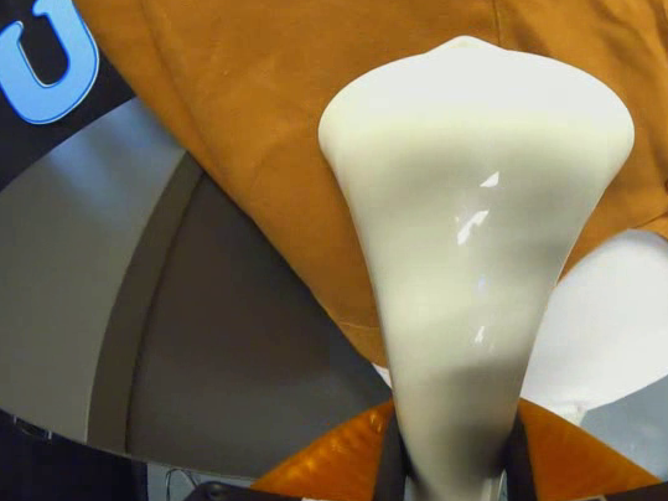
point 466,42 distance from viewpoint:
4.8 inches
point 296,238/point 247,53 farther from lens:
point 296,238
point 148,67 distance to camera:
5.8 inches
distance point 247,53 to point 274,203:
2.8 inches
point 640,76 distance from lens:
4.4 inches
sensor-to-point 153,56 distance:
5.6 inches
